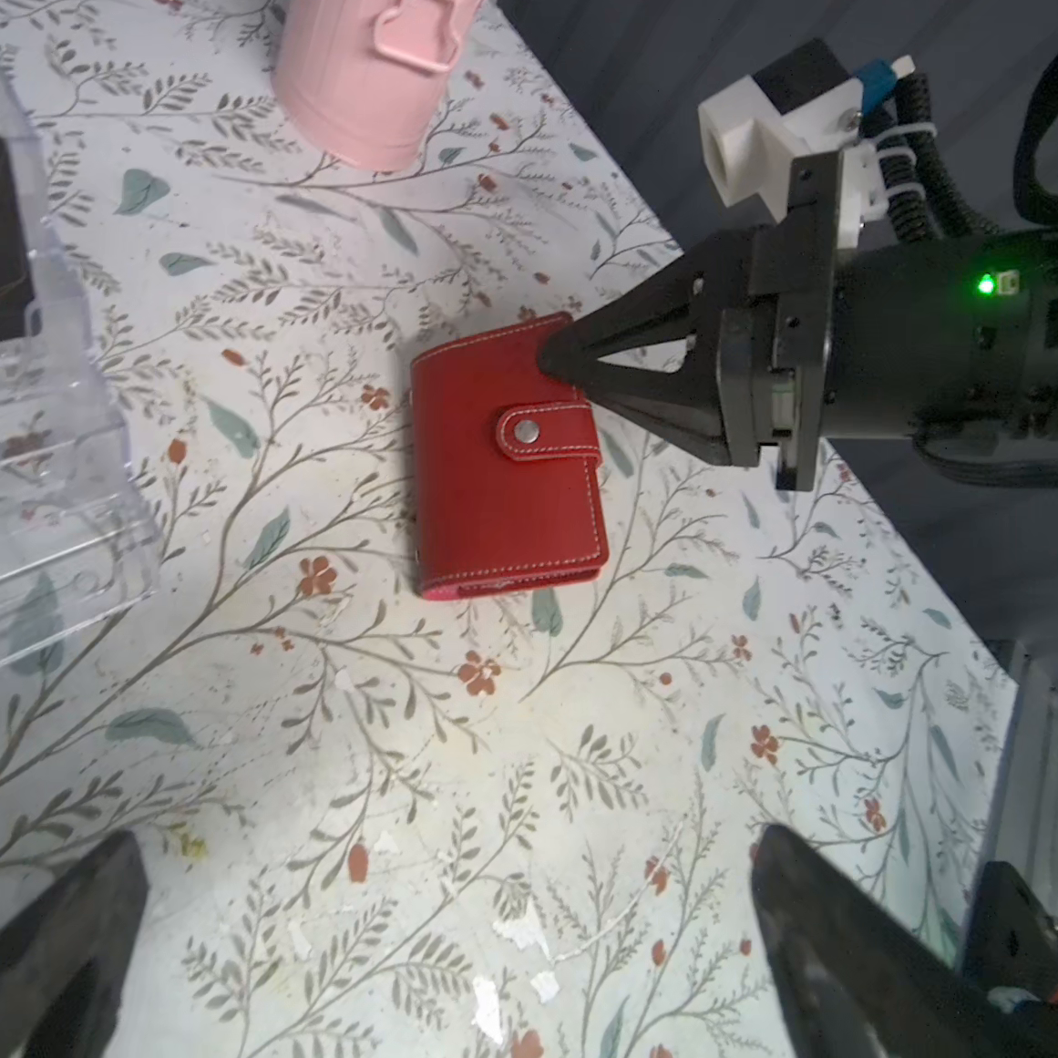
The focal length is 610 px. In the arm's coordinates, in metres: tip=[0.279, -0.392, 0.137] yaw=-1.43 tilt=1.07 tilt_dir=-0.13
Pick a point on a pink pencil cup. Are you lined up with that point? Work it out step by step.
Pink pencil cup: at (374, 19)
Where the gripper would land if it went straight down: (263, 891)
Gap right in the picture ≈ -0.015 m (measured parallel to the ground, though from here the point appears right of the landing spot)
Gap up in the picture ≈ 0.332 m
Picture right, in the arm's axes = (cos(yaw), sin(yaw)) = (cos(-1.43), sin(-1.43)) = (0.140, -0.990)
Picture up, in the arm's axes = (-sin(yaw), cos(yaw)) = (0.990, 0.140)
Move = gap right × picture right + gap up × picture up = -0.015 × (0.140, -0.990) + 0.332 × (0.990, 0.140) = (0.327, 0.061) m
Goal = tip + move = (0.279, -0.392) + (0.327, 0.061) = (0.606, -0.331) m
Length of the move = √(0.327² + 0.061²) = 0.333 m
Lined up (within 0.02 m)? 0.333 ≥ 0.02, so no
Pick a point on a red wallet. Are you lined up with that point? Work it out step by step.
Red wallet: at (508, 456)
Where the gripper would land if it went straight down: (263, 891)
Gap right in the picture ≈ 0.064 m
Gap up in the picture ≈ 0.138 m
Picture right, in the arm's axes = (cos(yaw), sin(yaw)) = (cos(-1.43), sin(-1.43)) = (0.140, -0.990)
Picture up, in the arm's axes = (-sin(yaw), cos(yaw)) = (0.990, 0.140)
Move = gap right × picture right + gap up × picture up = 0.064 × (0.140, -0.990) + 0.138 × (0.990, 0.140) = (0.146, -0.044) m
Goal = tip + move = (0.279, -0.392) + (0.146, -0.044) = (0.425, -0.436) m
Length of the move = √(0.146² + (-0.044)²) = 0.152 m
Lined up (within 0.02 m)? 0.152 ≥ 0.02, so no
